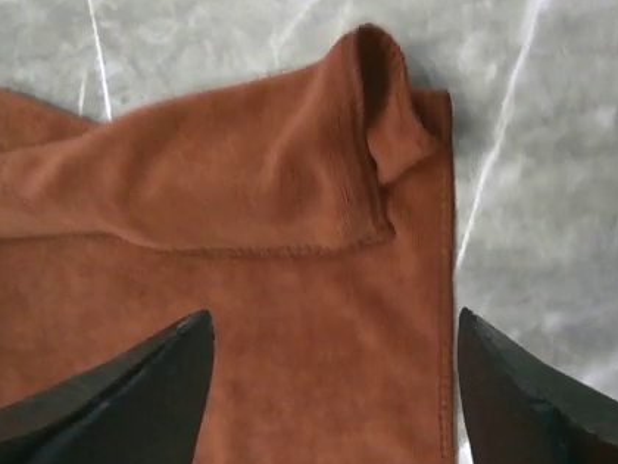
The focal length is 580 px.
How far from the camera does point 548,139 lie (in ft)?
0.704

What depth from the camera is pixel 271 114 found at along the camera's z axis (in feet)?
0.751

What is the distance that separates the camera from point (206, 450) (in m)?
0.285

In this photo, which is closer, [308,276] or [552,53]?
[552,53]

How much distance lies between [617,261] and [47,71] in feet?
0.921

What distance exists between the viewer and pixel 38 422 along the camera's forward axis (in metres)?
0.081

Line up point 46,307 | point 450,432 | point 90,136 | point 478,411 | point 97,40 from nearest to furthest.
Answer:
point 478,411
point 450,432
point 90,136
point 97,40
point 46,307

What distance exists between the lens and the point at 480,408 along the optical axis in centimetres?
11.4

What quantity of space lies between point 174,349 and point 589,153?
0.169 metres

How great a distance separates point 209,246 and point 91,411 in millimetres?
179

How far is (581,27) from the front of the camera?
0.207 m

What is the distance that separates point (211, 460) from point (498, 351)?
0.702 ft

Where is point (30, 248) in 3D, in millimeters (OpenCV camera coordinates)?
(-148, 9, 317)

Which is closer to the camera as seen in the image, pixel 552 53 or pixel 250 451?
pixel 552 53

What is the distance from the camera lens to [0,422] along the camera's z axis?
0.082m

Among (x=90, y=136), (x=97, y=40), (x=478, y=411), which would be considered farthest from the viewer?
(x=97, y=40)

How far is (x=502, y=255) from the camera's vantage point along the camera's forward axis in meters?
0.224

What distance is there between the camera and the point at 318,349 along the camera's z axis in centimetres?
25.8

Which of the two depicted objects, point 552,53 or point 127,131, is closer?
point 552,53

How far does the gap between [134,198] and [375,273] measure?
0.354ft

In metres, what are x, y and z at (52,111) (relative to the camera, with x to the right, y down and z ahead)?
(-0.128, -0.060, 0.300)

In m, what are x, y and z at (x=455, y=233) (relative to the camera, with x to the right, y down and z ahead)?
(0.059, 0.001, 0.231)

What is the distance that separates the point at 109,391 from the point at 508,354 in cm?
7.2
